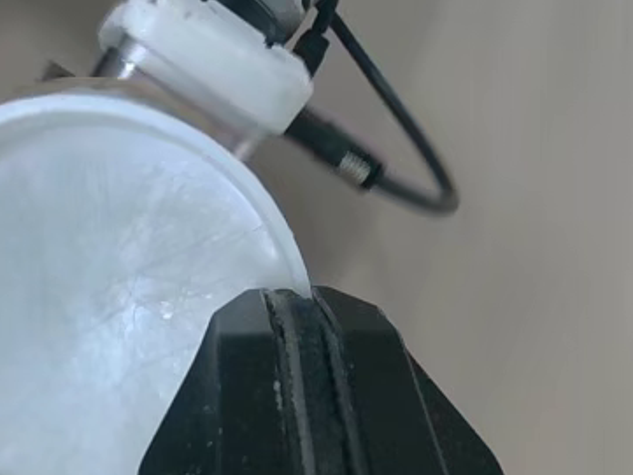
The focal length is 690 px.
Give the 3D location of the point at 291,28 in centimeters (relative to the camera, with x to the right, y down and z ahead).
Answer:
(-0.8, -6.8, 22.5)

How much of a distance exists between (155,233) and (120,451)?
1.36 inches

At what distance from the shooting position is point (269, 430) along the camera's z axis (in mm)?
62

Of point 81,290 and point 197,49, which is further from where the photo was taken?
point 197,49

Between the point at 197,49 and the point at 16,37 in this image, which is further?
the point at 16,37

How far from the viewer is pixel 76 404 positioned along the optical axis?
10.3 cm

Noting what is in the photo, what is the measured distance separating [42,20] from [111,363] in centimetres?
22.6

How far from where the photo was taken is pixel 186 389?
0.07 m

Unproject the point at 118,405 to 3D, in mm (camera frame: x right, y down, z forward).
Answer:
(-31, 26, 105)

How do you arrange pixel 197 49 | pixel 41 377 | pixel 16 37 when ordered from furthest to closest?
pixel 16 37 > pixel 197 49 > pixel 41 377

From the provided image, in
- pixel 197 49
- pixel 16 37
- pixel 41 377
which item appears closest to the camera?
pixel 41 377

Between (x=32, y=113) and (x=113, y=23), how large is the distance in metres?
0.09

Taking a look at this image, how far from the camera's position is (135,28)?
15.6 centimetres

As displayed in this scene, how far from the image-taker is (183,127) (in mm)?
98

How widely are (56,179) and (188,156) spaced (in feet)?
0.07

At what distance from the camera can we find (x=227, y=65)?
0.16 meters

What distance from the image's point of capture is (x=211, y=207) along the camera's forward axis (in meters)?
0.10

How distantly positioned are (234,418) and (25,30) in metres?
0.26

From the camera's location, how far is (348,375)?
69mm

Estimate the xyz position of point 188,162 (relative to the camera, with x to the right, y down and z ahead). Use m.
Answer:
(-0.019, -0.011, 0.101)

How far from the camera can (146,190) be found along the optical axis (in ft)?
0.33

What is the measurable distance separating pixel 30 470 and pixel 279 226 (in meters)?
0.05
